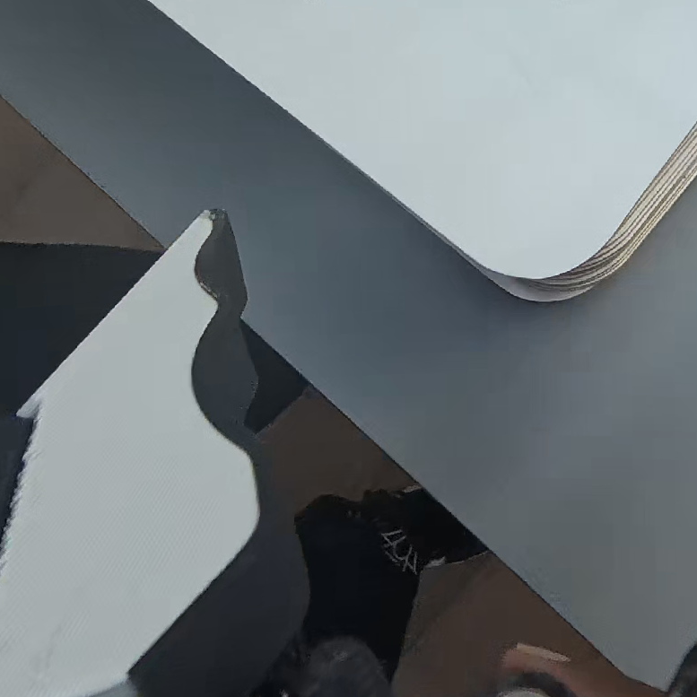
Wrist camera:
estimated depth of the spot at pixel 364,392 ... 20.3 cm
the spot at pixel 61,415 depth ... 9.6 cm
estimated depth of the spot at pixel 162,427 ... 9.1 cm
range to the spot at pixel 545,366 ... 18.4 cm
